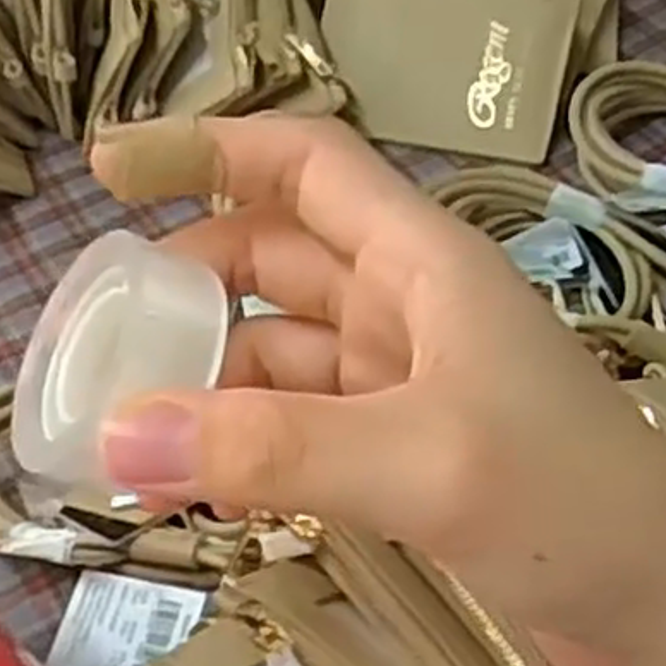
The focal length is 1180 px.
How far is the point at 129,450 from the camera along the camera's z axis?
0.206m

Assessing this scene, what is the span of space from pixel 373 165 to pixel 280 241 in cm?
3.3

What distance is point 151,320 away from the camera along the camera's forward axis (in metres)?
0.223

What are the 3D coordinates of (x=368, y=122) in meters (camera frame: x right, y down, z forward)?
(0.015, -0.089, 0.502)

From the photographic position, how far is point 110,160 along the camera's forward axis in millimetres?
246

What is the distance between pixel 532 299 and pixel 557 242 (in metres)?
0.202

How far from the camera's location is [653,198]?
1.384 feet

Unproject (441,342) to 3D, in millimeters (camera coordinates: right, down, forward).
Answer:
(20, 2, 216)

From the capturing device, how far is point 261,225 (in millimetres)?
259

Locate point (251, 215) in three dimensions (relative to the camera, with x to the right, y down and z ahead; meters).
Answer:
(-0.017, -0.025, 0.260)

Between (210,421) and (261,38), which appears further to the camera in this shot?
(261,38)

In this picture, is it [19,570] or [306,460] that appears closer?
[306,460]

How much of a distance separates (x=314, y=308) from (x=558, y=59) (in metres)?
0.265

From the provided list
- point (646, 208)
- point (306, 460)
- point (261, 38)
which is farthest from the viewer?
point (261, 38)

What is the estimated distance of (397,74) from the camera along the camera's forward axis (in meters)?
0.501

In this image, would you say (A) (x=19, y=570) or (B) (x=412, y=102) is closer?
(A) (x=19, y=570)

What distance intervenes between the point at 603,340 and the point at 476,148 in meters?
0.138

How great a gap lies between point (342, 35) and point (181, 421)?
34.2 cm

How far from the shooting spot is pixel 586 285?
0.395 metres

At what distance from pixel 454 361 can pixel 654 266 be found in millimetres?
204

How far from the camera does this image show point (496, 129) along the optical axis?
0.479 metres

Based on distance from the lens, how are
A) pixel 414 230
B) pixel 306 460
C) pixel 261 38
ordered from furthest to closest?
pixel 261 38 > pixel 414 230 > pixel 306 460

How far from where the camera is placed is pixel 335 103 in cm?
48.1
